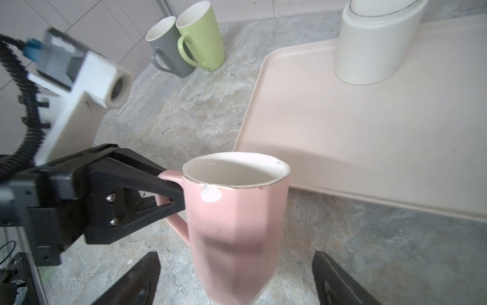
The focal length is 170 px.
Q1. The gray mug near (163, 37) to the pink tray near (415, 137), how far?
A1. 47.6 cm

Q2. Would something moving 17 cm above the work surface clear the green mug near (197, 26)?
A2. yes

